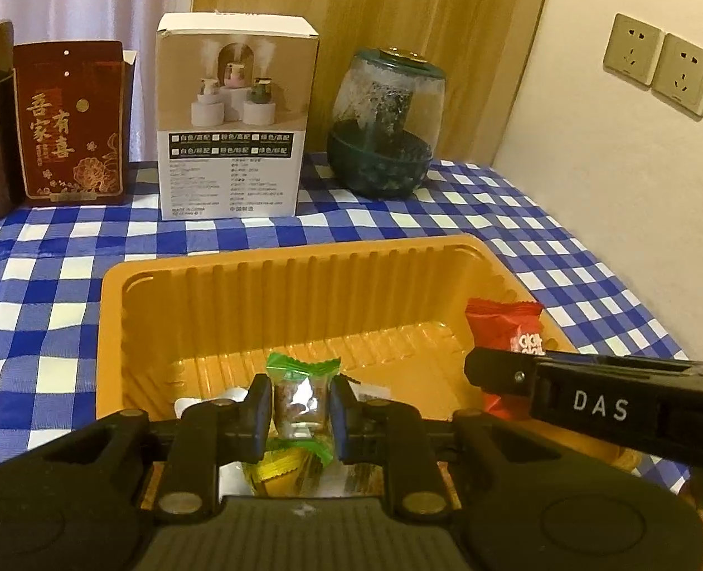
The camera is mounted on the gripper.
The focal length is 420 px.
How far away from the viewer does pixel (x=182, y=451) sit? 2.8 in
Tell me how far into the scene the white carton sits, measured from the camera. 12.9 in
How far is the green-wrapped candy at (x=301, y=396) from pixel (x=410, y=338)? 7.7 in
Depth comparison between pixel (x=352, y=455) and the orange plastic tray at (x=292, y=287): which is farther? the orange plastic tray at (x=292, y=287)
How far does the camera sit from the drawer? This photo doesn't show any drawer.
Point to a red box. (x=72, y=126)
